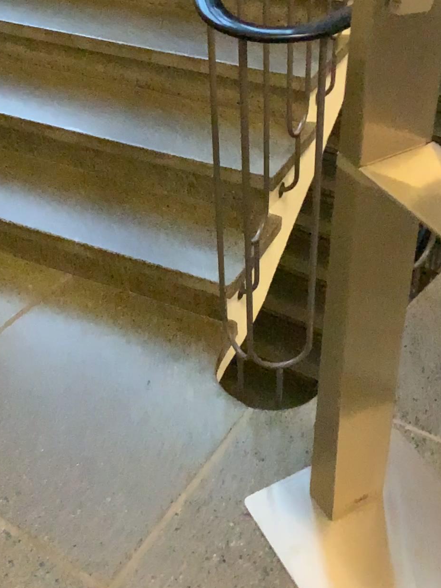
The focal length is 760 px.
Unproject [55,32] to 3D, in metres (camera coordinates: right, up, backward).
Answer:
(-0.56, 0.89, -2.51)

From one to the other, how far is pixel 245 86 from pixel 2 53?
97cm

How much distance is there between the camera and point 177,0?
8.47 ft

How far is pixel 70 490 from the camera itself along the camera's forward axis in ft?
5.44

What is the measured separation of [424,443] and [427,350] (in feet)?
0.99

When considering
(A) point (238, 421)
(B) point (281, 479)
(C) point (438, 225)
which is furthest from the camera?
(A) point (238, 421)

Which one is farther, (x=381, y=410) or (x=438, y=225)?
(x=381, y=410)

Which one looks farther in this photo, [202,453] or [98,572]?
[202,453]

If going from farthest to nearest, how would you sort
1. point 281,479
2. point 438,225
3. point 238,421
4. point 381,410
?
point 238,421 > point 281,479 > point 381,410 > point 438,225

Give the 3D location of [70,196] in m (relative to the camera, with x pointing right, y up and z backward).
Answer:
(-0.45, 0.29, -2.27)

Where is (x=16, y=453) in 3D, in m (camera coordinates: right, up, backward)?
(-0.46, -0.36, -1.74)

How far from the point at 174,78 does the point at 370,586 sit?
63.8 inches

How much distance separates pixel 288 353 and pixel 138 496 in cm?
53

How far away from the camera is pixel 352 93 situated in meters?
1.00

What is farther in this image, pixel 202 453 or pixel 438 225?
pixel 202 453

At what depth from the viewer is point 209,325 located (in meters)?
2.07

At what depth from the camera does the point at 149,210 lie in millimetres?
2191

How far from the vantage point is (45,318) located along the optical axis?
6.84ft

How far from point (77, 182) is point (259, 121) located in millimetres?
590

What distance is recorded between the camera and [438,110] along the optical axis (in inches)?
81.8

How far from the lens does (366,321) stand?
4.21 feet

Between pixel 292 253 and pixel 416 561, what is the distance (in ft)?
2.55

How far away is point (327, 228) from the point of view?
117 centimetres
